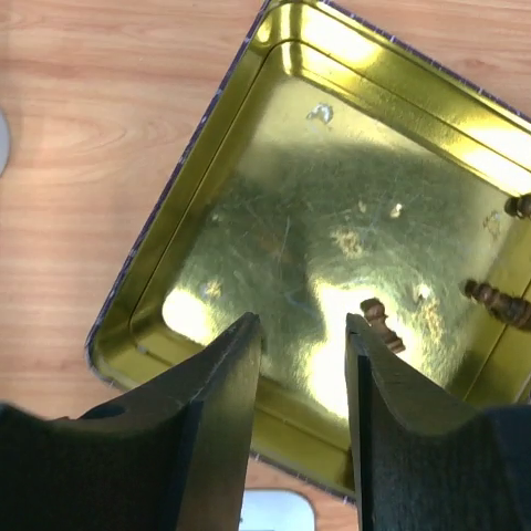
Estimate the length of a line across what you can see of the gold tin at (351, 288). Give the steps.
Real span ≈ 17.0 cm
Edge pixels: (260, 456), (464, 80)
Span in the image = √((464 - 260)² + (456 - 80)²) = 428 px
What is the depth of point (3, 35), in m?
0.224
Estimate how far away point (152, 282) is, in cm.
22.9
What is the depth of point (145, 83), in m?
0.229
